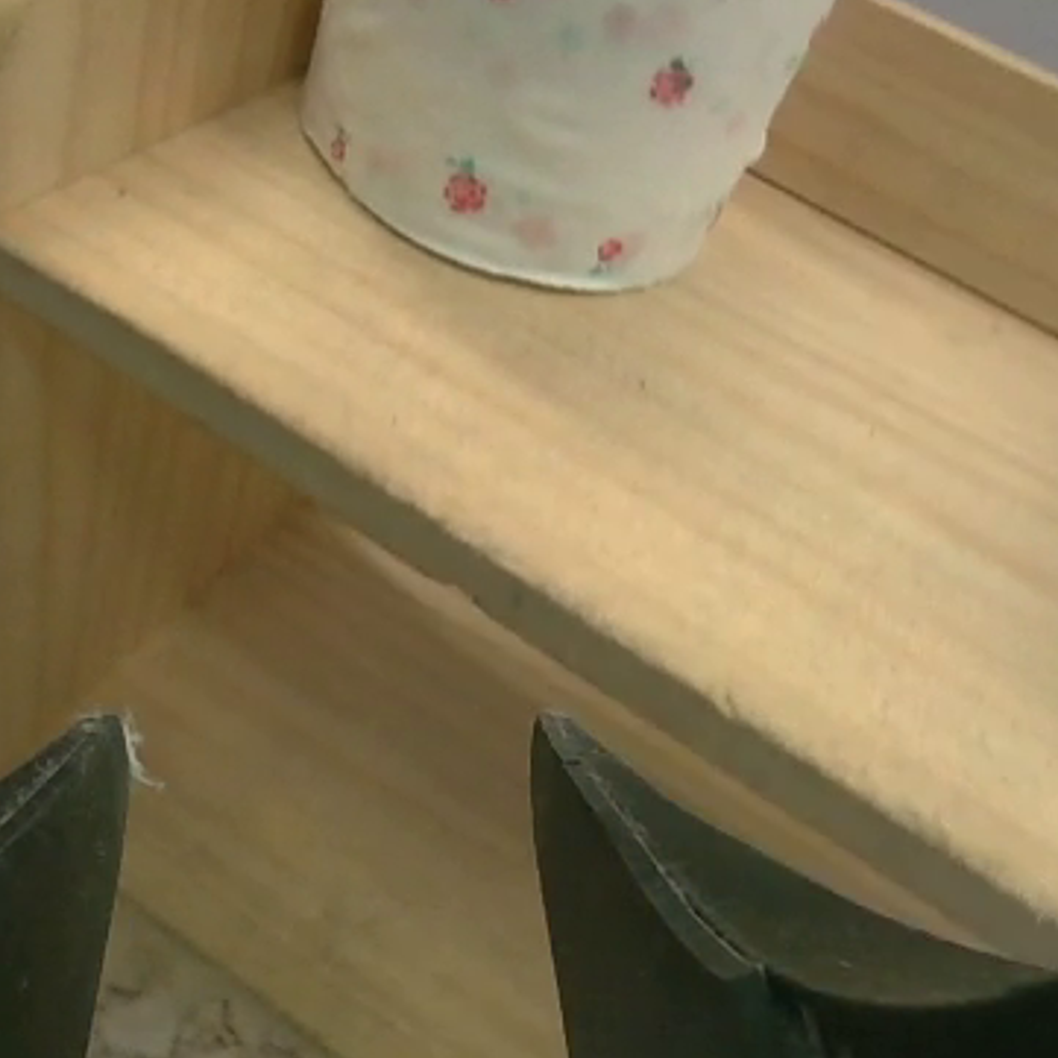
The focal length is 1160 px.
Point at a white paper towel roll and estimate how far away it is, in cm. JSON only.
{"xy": [549, 77], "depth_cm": 22.3}
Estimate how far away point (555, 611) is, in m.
0.199
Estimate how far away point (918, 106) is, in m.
0.294
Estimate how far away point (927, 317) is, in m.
0.294
